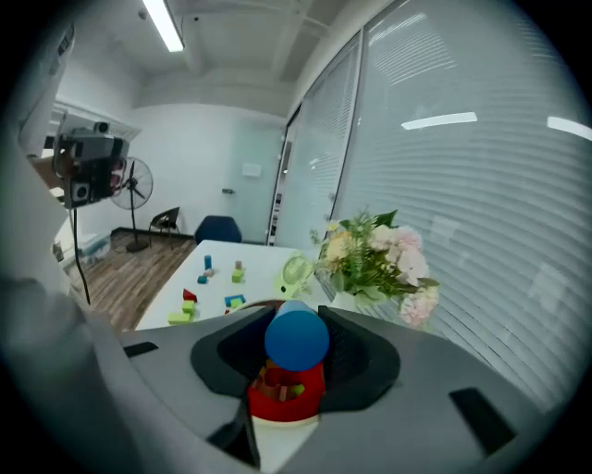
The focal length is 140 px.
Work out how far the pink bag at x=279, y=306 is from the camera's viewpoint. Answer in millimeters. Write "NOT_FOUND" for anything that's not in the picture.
NOT_FOUND
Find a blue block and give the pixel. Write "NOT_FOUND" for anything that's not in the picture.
x=296, y=340
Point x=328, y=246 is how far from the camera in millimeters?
Approximately 261 mm.
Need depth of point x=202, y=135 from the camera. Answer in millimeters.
1718 mm or so.
